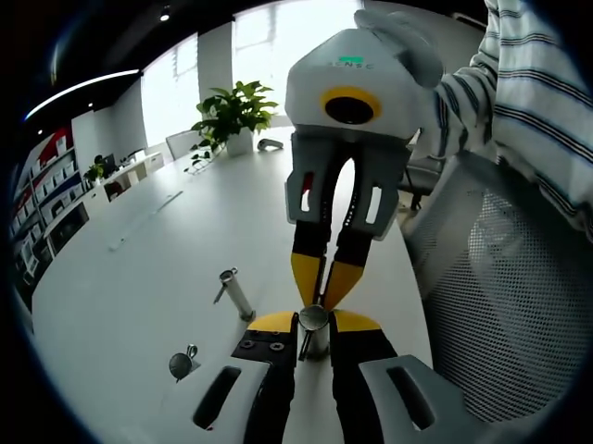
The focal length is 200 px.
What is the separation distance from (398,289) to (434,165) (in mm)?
1779

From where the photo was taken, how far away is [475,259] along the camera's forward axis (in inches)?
6.32

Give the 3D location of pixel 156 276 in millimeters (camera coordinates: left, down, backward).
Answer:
(235, 76, -227)

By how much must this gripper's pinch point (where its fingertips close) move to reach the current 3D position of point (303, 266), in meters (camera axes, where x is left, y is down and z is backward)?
(0.008, -0.031, -0.015)

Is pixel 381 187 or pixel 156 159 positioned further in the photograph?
pixel 156 159

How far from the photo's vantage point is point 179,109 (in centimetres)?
232.2

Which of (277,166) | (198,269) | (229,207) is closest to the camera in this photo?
(198,269)

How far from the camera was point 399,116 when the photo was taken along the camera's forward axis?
7.6 centimetres

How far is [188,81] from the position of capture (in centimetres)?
203.3

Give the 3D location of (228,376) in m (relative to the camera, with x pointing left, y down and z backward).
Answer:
(0.028, 0.052, -0.049)

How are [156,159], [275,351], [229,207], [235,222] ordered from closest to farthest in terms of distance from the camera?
[275,351]
[235,222]
[229,207]
[156,159]

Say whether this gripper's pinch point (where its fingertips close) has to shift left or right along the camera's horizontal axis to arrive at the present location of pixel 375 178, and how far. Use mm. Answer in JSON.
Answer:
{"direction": "right", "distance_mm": 39}

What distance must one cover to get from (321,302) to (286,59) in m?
2.67

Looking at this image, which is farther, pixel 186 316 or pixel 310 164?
pixel 186 316

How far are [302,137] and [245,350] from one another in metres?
0.12

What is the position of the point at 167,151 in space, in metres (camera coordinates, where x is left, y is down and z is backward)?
(2.678, -1.419, -2.790)

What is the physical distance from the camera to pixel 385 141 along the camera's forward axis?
4.11 inches

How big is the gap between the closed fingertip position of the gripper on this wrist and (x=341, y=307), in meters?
0.08

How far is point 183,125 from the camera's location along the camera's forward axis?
2485mm

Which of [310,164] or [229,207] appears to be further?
[229,207]

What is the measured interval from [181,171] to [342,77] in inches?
36.46

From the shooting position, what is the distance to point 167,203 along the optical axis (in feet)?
1.46

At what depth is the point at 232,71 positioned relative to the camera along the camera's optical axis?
187.3 centimetres

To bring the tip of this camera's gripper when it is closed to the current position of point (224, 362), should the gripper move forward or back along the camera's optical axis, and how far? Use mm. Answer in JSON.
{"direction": "back", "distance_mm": 62}

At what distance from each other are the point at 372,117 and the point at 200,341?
0.23 metres

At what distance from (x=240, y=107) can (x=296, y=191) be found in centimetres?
82.1

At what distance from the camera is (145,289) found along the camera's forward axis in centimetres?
20.3
